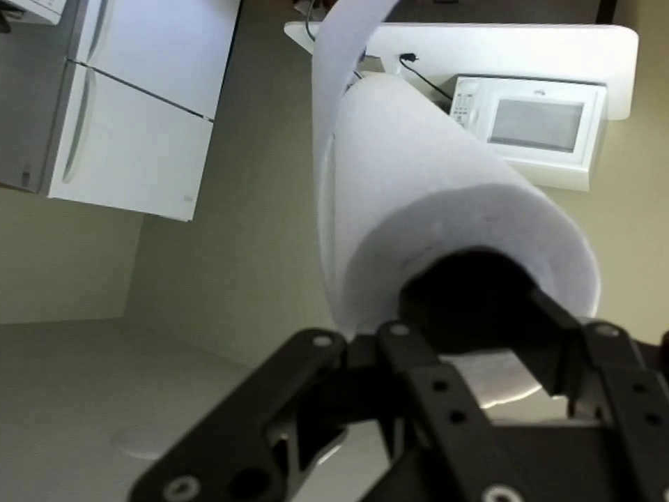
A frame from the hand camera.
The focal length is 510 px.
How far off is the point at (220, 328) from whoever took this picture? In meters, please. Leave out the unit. 2.84
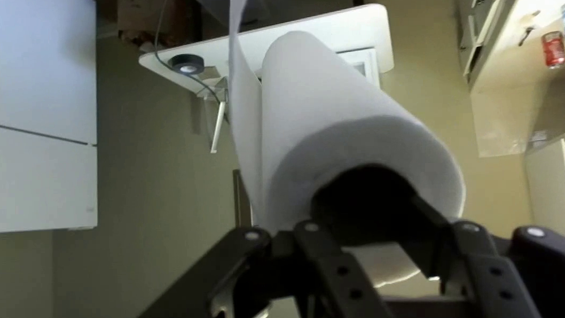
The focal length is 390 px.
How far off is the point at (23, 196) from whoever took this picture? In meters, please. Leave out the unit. 1.94
